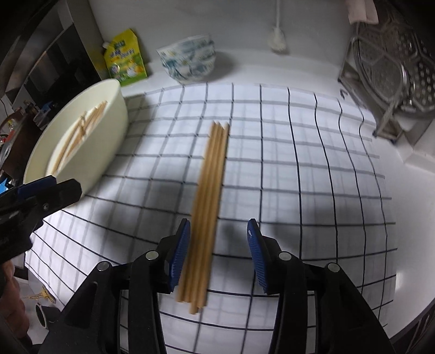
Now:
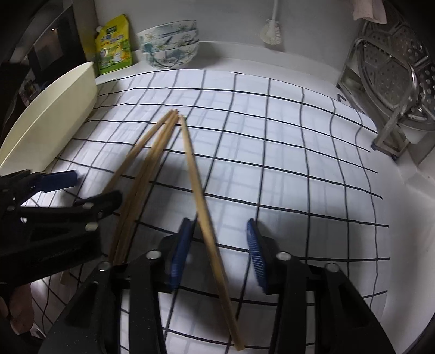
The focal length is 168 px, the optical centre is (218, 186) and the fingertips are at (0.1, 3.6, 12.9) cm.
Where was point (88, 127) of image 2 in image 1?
[131, 142]
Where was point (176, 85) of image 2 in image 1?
[208, 98]
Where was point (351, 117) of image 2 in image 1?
[354, 115]
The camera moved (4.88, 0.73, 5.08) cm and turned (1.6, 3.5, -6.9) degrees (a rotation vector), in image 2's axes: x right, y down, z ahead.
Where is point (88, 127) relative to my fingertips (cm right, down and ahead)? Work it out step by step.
In image 1: (131, 142)
Lens distortion: too large to triangulate
Depth ~ 19.2 cm
Right of the camera ~ -20.3 cm
Down from the camera ~ -9.1 cm
Offset = (right, down, depth) - fingertips = (-20.3, -9.1, 19.2) - (0.1, 3.6, 12.9) = (-20.4, -12.7, 6.3) cm
Between the fingers? no
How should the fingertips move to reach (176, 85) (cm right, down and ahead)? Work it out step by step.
In image 1: (208, 98)
Lens distortion: too large to triangulate
Depth ~ 22.0 cm
Right of the camera ~ -6.6 cm
Down from the camera ~ -15.5 cm
Offset = (right, down, depth) - fingertips = (-6.6, -15.5, 22.0) - (0.1, 3.6, 12.9) = (-6.7, -19.1, 9.1) cm
Between the fingers? no
